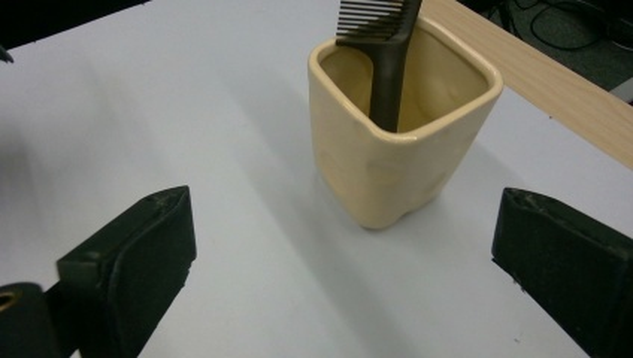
measured depth of the point at [185, 51] (cm):
35.4
measured depth of the point at [517, 300] (cm):
20.8
measured depth of the point at [387, 124] (cm):
20.2
